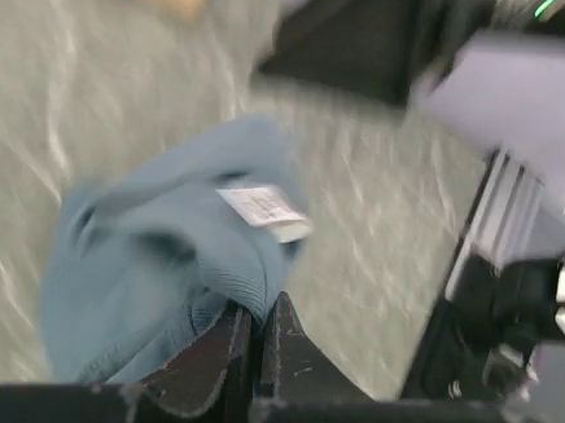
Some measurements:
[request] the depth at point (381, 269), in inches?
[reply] About 23.4 inches from the camera.
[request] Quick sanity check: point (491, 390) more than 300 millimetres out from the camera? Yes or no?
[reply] Yes
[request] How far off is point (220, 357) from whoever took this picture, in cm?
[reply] Estimated at 9.1 centimetres.
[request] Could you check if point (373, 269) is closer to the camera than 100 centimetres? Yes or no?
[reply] Yes
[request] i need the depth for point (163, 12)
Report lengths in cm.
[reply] Close to 61.6 centimetres.
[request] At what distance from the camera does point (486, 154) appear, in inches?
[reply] Depth: 29.8 inches.
